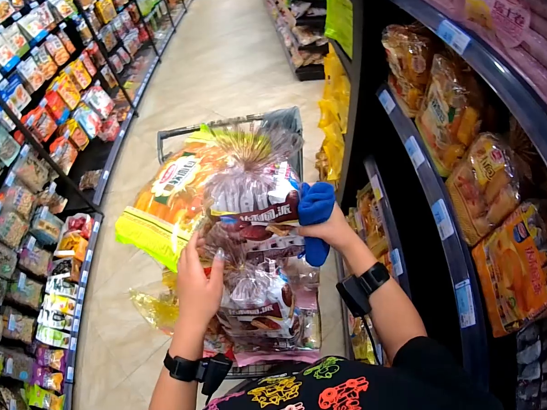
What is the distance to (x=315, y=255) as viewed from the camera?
1.588 feet

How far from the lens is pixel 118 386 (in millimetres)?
1186

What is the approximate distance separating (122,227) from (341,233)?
45.0 centimetres

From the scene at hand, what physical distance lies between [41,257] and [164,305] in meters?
1.432

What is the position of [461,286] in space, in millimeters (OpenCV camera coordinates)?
(344, 136, 407)

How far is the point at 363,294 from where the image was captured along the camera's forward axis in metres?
0.424

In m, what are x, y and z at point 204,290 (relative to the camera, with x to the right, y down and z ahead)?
(-0.096, 0.122, 0.380)

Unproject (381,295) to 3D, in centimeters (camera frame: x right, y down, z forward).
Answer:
(17.7, 14.1, 41.2)

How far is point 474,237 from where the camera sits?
1.326 ft

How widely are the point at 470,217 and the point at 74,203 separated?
6.818 feet

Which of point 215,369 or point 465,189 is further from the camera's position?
point 465,189

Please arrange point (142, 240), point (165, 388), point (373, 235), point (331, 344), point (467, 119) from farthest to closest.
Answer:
1. point (331, 344)
2. point (373, 235)
3. point (142, 240)
4. point (467, 119)
5. point (165, 388)

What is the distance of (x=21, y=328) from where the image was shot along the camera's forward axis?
3.253 feet

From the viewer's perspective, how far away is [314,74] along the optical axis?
2.490 m

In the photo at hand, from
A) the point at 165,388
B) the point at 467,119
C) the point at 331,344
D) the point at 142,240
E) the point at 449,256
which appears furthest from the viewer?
the point at 331,344

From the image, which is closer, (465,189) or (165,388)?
(165,388)

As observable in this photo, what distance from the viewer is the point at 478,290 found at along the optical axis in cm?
37.8

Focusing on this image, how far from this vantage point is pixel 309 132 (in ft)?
7.461

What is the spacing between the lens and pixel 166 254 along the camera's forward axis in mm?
485

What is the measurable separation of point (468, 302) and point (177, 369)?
1.605 feet

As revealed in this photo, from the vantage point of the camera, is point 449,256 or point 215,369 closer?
point 215,369

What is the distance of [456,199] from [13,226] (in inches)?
71.35

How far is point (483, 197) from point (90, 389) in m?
2.000
